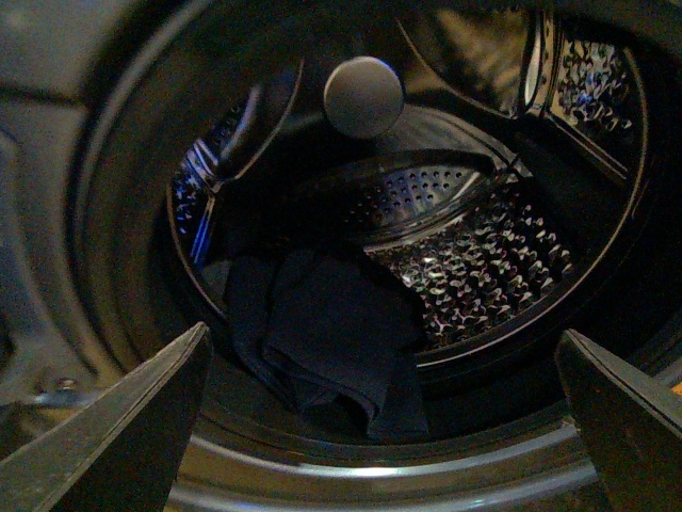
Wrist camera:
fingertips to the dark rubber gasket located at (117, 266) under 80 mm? no
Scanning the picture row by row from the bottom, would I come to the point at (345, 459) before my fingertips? yes
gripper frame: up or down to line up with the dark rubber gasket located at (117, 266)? down
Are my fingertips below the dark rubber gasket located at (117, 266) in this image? yes
